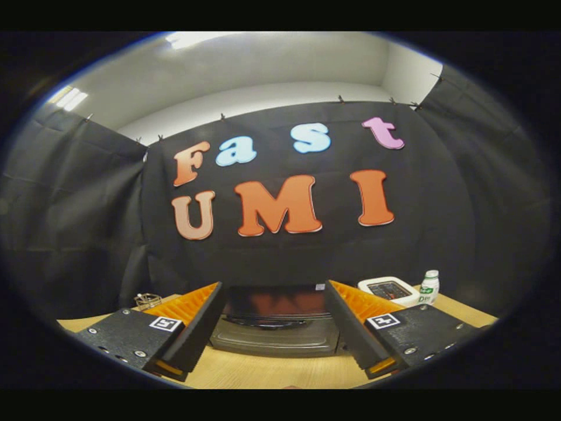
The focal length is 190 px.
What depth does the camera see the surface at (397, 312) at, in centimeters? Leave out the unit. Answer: 6.9
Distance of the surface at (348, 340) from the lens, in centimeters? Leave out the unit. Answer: 7.3
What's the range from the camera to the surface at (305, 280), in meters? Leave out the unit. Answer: 0.807
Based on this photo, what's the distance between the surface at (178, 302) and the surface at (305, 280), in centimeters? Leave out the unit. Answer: 79.4
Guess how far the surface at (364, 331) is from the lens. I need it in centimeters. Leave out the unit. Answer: 6.4
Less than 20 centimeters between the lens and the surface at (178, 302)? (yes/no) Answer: yes
